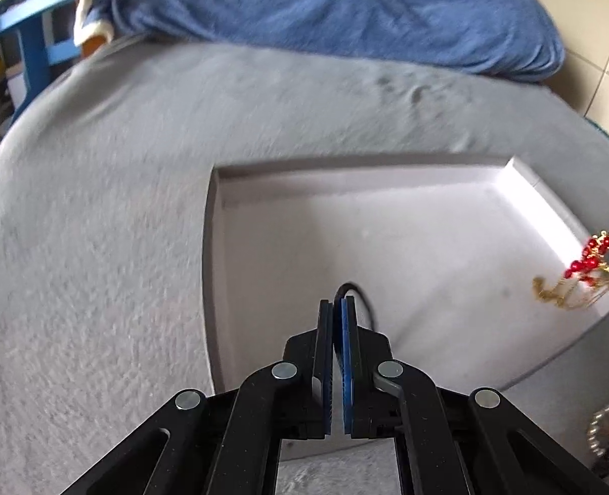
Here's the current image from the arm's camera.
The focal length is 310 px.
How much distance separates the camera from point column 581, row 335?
~16.2 cm.
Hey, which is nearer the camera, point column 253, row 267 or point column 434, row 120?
Point column 253, row 267.
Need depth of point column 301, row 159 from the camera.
~22.3 cm.
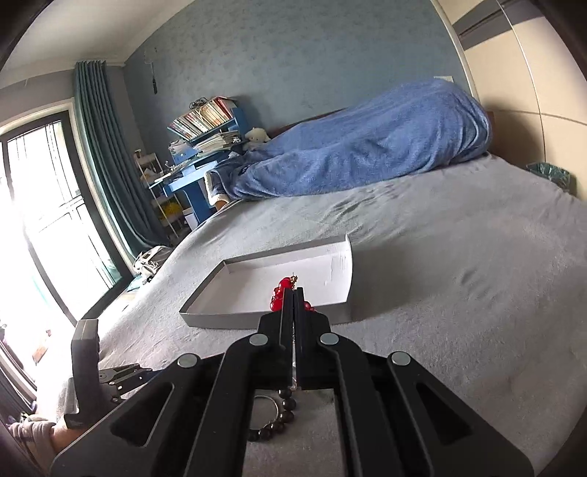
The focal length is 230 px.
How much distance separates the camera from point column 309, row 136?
~110.3 cm.
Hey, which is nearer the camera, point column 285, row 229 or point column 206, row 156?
Point column 285, row 229.
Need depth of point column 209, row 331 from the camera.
~34.5 cm.
